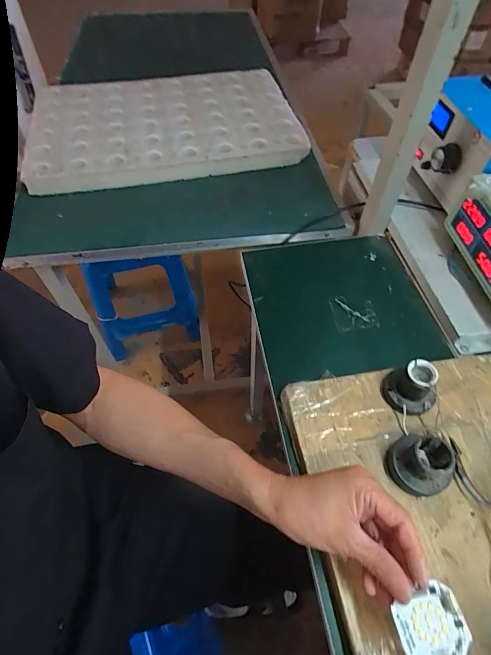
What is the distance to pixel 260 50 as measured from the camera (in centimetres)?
133.6

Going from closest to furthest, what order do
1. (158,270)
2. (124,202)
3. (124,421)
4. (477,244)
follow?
(124,421) < (477,244) < (124,202) < (158,270)

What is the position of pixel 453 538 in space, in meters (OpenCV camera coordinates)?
(0.198, 0.201, 0.345)

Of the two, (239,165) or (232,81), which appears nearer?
(239,165)

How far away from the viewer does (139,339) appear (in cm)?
139.6

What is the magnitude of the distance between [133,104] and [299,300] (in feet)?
2.165

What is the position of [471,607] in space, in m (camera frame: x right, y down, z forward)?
(0.197, 0.244, 0.314)

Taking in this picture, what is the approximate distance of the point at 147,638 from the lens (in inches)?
20.58

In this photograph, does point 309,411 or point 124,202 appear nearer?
point 309,411

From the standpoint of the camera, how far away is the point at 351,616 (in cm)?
31.5

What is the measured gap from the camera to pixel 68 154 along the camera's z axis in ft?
2.375

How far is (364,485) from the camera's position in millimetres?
308

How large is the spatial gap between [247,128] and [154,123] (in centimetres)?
20.6

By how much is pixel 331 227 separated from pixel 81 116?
2.090 ft

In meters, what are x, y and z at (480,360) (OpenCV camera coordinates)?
(0.298, 0.042, 0.458)

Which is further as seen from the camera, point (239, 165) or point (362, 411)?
point (239, 165)

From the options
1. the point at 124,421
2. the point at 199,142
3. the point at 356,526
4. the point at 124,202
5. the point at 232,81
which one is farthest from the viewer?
the point at 232,81

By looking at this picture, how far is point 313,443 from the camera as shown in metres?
0.399

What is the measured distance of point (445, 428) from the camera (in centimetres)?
40.8

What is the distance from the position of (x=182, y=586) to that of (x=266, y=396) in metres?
0.680

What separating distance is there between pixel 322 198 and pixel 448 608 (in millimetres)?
626

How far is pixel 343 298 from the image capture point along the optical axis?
53.2 cm

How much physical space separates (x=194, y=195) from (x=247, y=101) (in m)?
0.339
